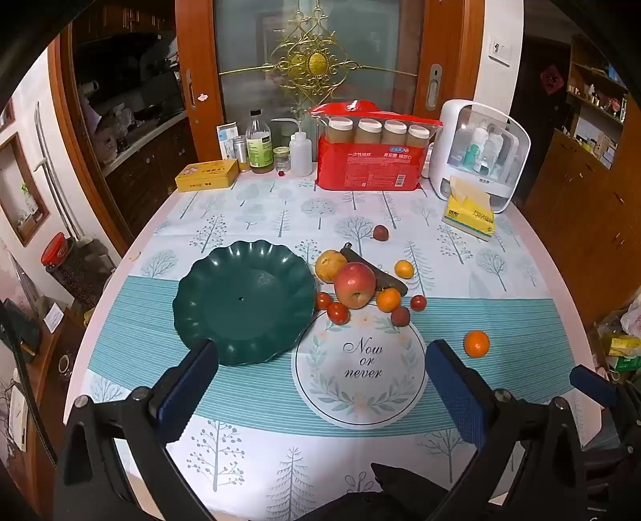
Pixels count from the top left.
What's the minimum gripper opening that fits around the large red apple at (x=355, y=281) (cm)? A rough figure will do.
6 cm
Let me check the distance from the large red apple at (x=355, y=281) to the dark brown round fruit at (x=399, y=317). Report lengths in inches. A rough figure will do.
4 in
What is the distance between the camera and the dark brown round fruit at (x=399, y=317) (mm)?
356 mm
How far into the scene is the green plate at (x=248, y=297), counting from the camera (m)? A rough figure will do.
0.40 m
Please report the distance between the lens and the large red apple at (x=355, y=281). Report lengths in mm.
355 mm
